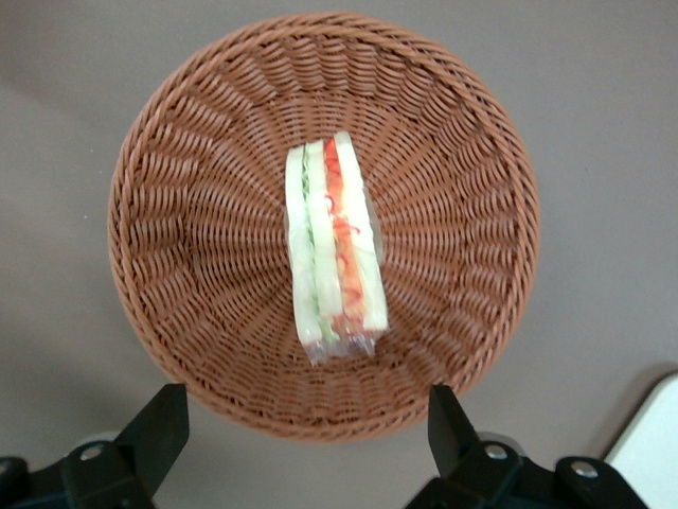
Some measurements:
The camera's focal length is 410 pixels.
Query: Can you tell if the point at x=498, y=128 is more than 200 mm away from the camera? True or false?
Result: True.
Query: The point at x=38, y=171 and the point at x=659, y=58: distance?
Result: Approx. 489 mm.
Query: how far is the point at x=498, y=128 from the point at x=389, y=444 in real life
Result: Approx. 274 mm.
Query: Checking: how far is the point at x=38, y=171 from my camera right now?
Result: Approx. 323 mm.
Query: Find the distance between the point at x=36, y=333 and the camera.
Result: Approx. 344 mm.
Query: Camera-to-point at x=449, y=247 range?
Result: Approx. 318 mm.
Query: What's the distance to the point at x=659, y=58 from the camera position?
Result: Approx. 313 mm.
